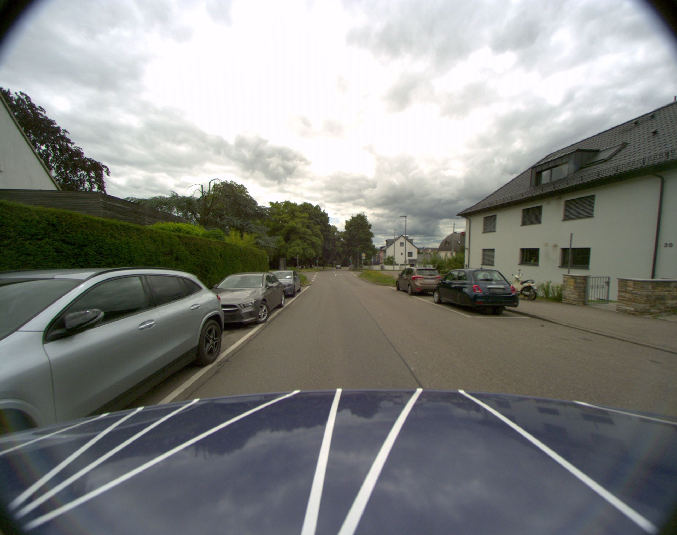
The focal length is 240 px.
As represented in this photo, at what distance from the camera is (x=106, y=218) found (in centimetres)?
1034

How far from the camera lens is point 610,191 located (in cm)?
1174

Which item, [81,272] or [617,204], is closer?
[81,272]

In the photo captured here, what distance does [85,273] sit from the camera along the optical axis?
5179 mm

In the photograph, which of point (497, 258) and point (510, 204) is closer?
point (510, 204)

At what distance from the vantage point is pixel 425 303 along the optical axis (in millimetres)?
10859

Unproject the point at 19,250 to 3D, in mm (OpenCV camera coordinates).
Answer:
(-5603, -342, 4160)

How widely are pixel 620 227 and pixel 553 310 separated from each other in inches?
279

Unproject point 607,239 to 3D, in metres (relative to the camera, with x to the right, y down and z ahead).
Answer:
(13.37, -1.51, 11.89)

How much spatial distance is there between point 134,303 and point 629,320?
11.8 metres

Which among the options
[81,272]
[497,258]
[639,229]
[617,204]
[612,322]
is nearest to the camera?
[81,272]

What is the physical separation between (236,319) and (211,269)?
5.63m

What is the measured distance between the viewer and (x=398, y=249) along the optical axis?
6110 cm

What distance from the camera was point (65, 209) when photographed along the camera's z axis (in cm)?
974

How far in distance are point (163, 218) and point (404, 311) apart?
51.0ft

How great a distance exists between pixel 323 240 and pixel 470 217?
1619 inches

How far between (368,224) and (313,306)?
48849 mm

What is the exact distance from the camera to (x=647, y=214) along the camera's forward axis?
10.4m

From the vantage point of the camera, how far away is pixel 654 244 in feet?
33.4

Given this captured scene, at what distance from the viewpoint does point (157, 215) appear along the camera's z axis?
1435 centimetres

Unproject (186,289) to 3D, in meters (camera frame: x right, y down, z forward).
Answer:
(-2.41, 0.31, 3.74)

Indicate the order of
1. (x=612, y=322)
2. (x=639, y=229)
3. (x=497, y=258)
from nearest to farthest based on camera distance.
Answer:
(x=612, y=322)
(x=639, y=229)
(x=497, y=258)

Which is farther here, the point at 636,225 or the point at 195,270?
the point at 636,225
